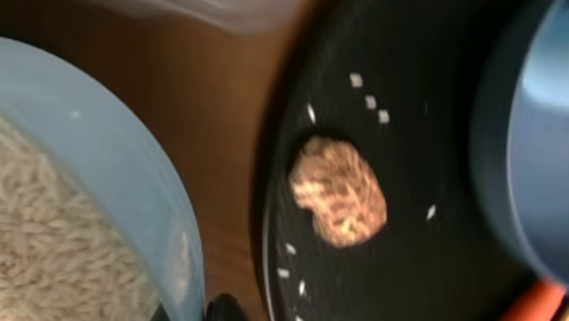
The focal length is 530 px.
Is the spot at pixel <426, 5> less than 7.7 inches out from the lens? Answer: no
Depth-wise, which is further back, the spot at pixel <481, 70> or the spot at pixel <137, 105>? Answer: The spot at pixel <481, 70> is further away.
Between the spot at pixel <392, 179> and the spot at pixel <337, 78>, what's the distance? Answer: ~3 inches
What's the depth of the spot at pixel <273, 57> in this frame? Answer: About 11 inches from the camera.
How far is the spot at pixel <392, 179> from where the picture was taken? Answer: Close to 12 inches.
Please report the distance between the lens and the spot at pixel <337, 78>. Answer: The camera is 11 inches from the spot at pixel <337, 78>.
